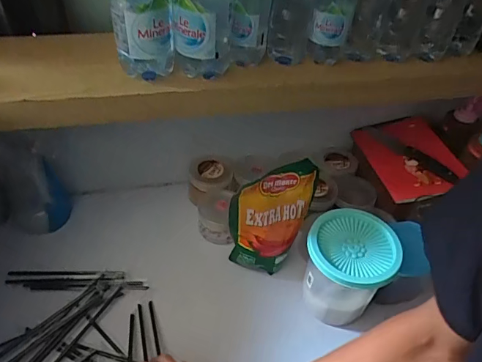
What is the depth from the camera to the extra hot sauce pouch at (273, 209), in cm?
65.6
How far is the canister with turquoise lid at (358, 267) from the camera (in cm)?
64.7
